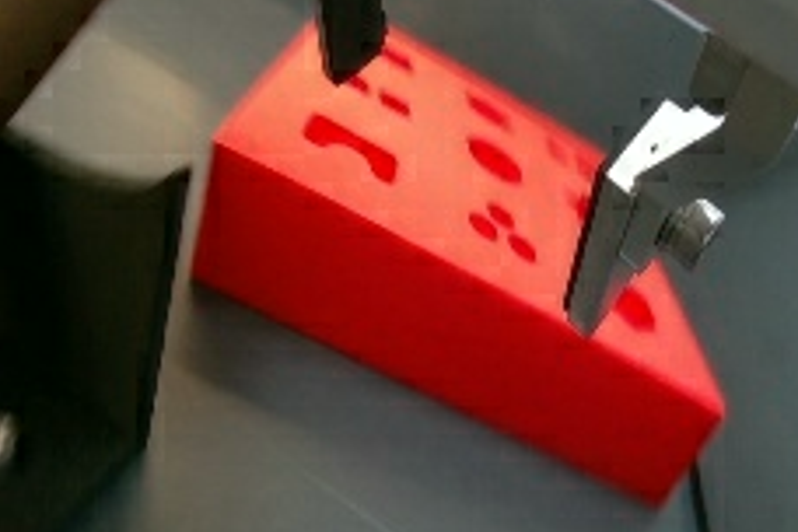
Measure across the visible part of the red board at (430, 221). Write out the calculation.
Actual span ≈ 22.7 cm
Edges: (228, 120), (700, 356)
Apparent span = sqrt((700 - 228)^2 + (356 - 120)^2) = 528 px
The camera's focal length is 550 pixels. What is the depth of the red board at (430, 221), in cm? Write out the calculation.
Distance = focal length * actual span / apparent span = 550 * 22.7 / 528 = 23.6 cm
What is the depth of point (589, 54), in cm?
50.5
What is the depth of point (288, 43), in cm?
44.5
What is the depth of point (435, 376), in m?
0.235
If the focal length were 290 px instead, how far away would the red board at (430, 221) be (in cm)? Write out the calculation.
Distance = focal length * actual span / apparent span = 290 * 22.7 / 528 = 12.5 cm
